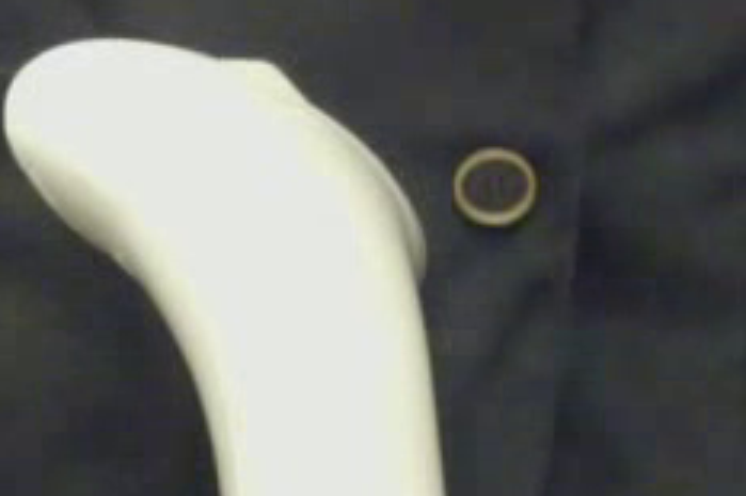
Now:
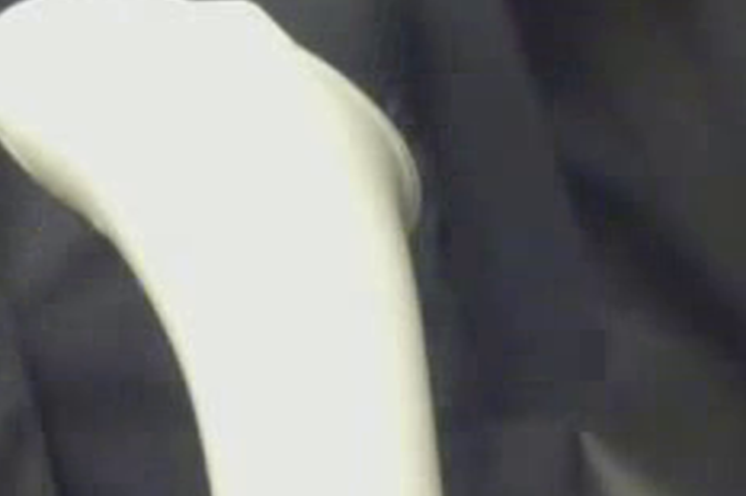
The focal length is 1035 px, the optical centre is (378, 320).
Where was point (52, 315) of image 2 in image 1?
[620, 161]
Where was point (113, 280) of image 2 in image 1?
[695, 147]
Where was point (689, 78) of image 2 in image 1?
out of view
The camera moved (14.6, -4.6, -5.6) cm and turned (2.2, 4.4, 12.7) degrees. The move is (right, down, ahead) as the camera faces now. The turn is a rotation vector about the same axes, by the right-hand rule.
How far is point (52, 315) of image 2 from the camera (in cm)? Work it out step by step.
In image 1: (620, 161)
Lens distortion: too large to triangulate
Depth by eye ≈ 34.1 cm
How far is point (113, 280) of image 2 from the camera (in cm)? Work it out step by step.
In image 1: (695, 147)
Lens distortion: too large to triangulate
Depth by eye ≈ 34.5 cm
